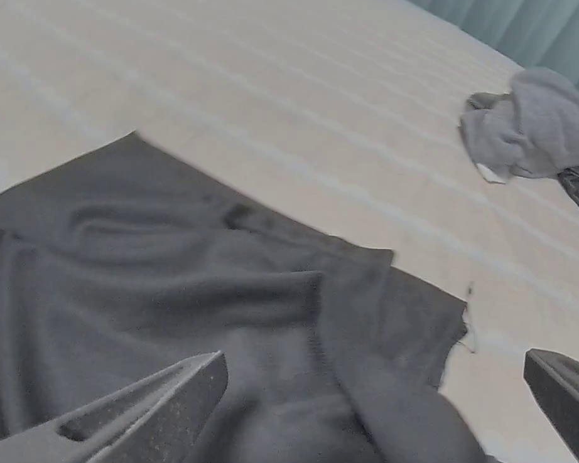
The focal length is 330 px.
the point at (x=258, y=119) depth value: 295 mm
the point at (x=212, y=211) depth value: 206 mm
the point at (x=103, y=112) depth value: 259 mm
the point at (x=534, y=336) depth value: 205 mm
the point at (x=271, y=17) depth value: 468 mm
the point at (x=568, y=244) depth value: 286 mm
